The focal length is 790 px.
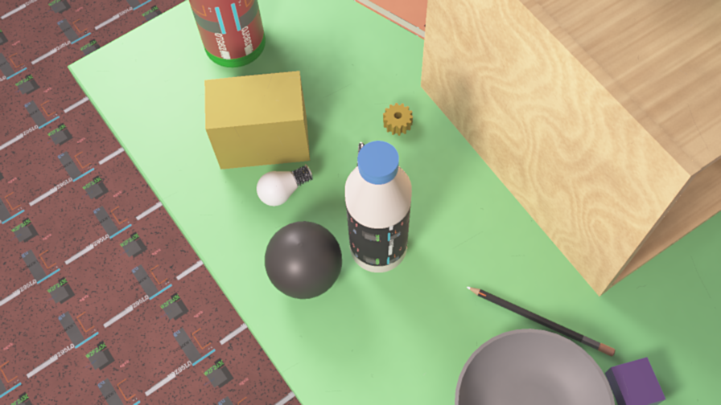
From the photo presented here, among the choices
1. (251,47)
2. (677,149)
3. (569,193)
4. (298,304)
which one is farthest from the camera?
(251,47)

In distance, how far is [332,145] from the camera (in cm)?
76.9

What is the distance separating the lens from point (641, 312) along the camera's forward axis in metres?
0.688

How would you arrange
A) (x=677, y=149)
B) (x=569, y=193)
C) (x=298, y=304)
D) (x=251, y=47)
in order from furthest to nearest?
(x=251, y=47) → (x=298, y=304) → (x=569, y=193) → (x=677, y=149)

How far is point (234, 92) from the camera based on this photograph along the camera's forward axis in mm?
709

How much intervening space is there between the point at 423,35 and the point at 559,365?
364 millimetres

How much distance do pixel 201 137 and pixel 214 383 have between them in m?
0.699

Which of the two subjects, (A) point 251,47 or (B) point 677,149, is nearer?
(B) point 677,149

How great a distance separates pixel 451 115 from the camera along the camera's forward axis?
767 mm

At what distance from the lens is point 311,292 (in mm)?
660

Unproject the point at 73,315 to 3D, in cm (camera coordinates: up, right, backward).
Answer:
(-20.3, -51.5, -141.6)

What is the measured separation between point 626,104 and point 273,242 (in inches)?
11.93

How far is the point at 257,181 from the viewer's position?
75.3 centimetres

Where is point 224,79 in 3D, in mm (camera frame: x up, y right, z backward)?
(111, -124, -715)

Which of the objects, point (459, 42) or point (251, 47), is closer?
point (459, 42)

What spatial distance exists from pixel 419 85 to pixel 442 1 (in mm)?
148

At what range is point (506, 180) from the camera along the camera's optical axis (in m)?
0.736

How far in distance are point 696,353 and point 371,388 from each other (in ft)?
0.913

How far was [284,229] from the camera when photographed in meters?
0.667

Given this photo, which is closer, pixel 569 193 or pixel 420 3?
pixel 569 193

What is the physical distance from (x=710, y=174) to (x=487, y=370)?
0.943ft

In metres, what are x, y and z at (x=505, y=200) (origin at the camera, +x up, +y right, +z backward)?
(0.002, 0.136, -0.738)

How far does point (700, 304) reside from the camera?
690 mm
